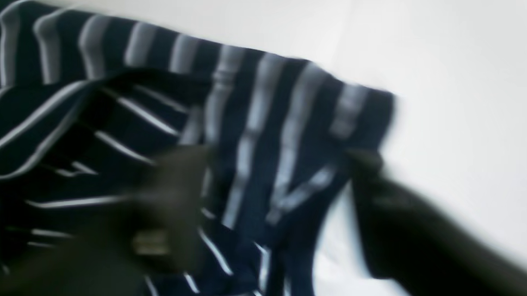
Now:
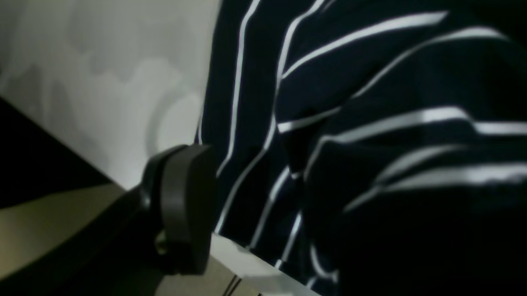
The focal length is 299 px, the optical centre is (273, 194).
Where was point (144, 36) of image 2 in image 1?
out of view
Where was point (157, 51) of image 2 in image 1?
out of view
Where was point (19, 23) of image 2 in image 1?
out of view
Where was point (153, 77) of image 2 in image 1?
out of view
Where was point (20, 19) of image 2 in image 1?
out of view
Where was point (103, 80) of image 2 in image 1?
out of view
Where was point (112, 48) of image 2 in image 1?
out of view
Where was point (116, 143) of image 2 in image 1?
out of view
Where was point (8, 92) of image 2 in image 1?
out of view
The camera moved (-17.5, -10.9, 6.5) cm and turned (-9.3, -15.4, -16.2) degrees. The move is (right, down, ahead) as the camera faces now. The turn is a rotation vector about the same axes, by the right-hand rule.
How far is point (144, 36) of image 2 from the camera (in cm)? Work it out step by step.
Match in image 1: out of view, so can't triangulate
Depth ≈ 22.3 cm
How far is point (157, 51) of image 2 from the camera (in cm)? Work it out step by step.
Match in image 1: out of view, so can't triangulate
Depth ≈ 22.2 cm
